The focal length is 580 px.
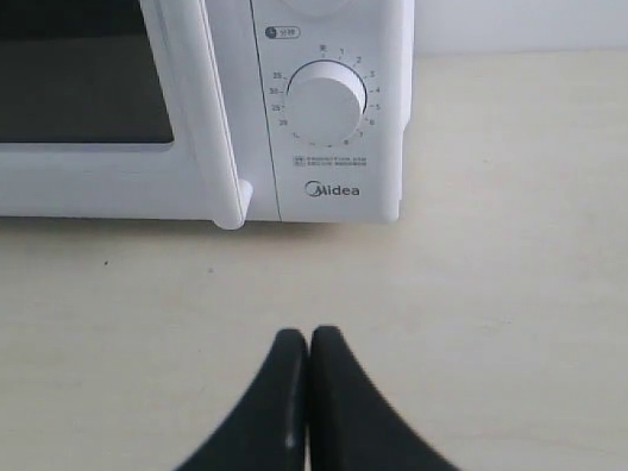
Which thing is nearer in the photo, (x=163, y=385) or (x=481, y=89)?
(x=163, y=385)

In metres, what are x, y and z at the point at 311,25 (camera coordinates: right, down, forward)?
(-0.002, -0.112, 0.310)

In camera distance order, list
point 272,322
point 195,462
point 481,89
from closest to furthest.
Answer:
point 195,462 → point 272,322 → point 481,89

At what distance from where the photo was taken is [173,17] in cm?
27.6

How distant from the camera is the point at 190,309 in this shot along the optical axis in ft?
1.184

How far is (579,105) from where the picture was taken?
52.3 centimetres

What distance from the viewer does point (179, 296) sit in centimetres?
37.1

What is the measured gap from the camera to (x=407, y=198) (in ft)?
1.426

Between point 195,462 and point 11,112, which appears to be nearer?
point 195,462

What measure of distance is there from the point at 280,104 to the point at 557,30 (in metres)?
0.397

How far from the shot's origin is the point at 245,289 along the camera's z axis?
1.217 feet

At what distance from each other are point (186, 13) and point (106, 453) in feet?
0.705

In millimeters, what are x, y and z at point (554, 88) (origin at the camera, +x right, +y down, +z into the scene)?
(226, -138, 551)

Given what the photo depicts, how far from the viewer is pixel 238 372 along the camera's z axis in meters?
0.321

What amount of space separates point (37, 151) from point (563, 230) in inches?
13.91

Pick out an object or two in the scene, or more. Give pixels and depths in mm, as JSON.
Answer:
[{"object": "dial panel", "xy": [331, 100], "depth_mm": 322}]

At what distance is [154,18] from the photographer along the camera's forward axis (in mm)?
307

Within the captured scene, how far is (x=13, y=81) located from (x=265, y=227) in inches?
7.30
